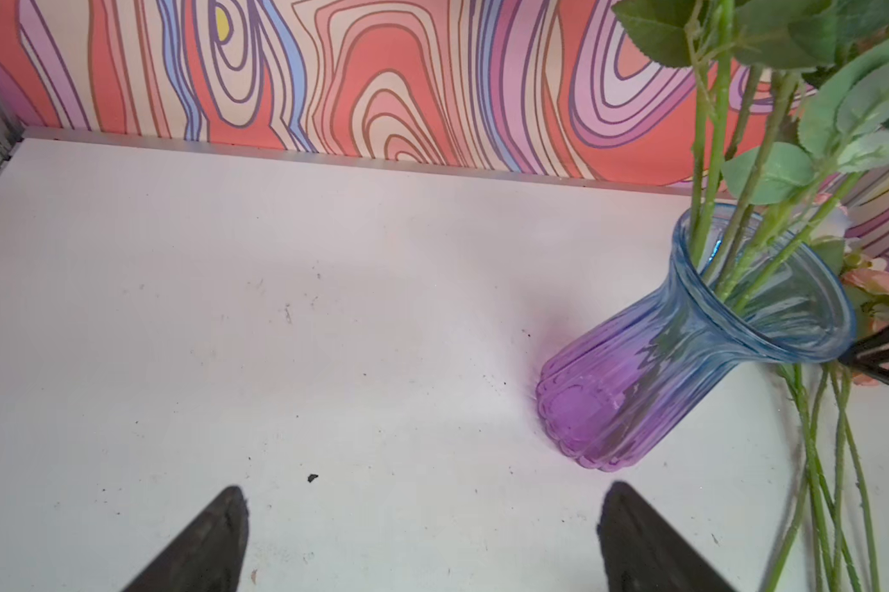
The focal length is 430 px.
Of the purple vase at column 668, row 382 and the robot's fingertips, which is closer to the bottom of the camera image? The robot's fingertips
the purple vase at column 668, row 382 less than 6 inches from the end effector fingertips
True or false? False
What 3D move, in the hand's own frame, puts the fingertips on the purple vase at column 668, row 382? Right 6.6 inches, down 4.1 inches, forward 6.4 inches
